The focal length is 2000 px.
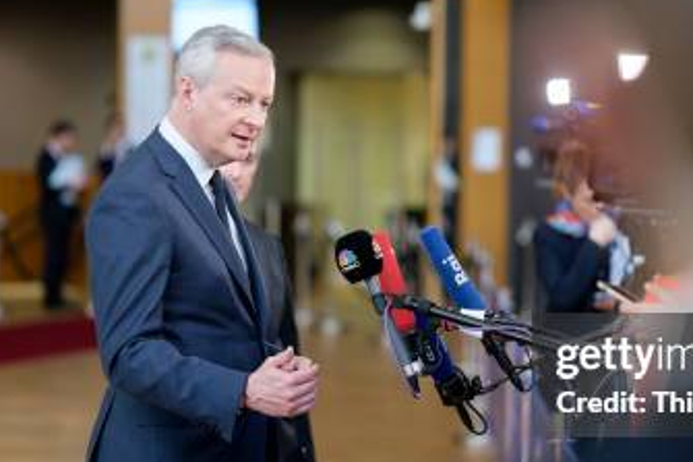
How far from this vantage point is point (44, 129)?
18.9 metres

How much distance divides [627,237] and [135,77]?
41.7ft

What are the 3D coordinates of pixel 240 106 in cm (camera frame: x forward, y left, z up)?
(283, 15, 18)

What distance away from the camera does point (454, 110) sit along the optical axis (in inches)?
619

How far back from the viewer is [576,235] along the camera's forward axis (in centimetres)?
502

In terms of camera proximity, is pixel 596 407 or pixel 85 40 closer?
pixel 596 407

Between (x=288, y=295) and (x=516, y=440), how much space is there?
2.69 m

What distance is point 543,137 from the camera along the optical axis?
631 cm

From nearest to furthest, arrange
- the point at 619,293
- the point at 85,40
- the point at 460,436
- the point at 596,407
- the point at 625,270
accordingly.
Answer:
the point at 596,407 → the point at 619,293 → the point at 625,270 → the point at 460,436 → the point at 85,40

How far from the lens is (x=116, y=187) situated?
282 cm

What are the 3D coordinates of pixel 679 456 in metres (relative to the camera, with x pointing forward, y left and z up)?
(1.95, -0.33, -0.22)

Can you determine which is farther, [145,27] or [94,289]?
[145,27]

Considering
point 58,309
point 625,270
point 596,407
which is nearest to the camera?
point 596,407

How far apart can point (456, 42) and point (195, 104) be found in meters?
13.0

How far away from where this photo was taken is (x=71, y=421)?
8.88 meters

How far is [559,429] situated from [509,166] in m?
13.2

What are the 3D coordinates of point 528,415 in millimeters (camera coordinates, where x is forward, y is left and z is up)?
(5259, -479, -485)

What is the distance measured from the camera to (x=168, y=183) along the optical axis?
2.84m

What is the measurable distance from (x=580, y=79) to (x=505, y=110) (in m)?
11.6

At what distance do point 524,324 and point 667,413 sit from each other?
314mm

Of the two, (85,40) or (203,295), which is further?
(85,40)

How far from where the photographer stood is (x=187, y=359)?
107 inches

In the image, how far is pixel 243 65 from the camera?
111 inches
